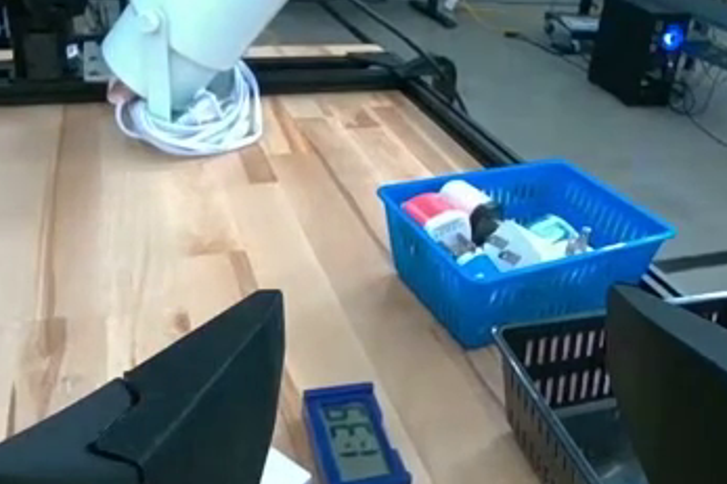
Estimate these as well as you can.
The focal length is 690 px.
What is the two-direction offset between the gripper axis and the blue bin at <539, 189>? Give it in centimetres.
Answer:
In gripper coordinates, pointing the fingers straight at the blue bin at <539, 189> calls for a shift of 9.1 cm to the right and 9.9 cm down.
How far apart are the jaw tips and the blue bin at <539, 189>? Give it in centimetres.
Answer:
The gap from the gripper tips to the blue bin at <539, 189> is around 39.0 cm.
